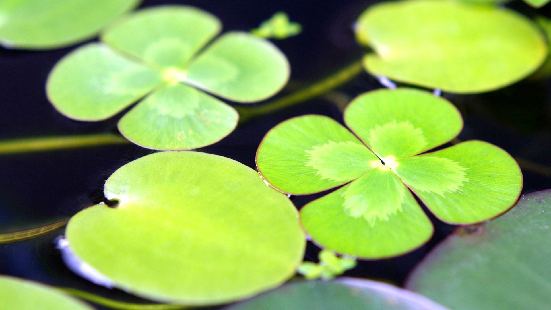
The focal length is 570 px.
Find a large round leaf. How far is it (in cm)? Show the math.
Pixel: (190, 231)
Endpoints: (68, 224), (304, 236)
Apparent size = sqrt((304 - 68)^2 + (236 - 224)^2) = 236 px
Real size ≈ 5.8 cm
Distance = focal length * real size / apparent size = 570 * 5.8 / 236 = 14.0 cm
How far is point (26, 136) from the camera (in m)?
0.173
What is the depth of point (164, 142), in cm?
16.4
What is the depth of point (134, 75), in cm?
18.7
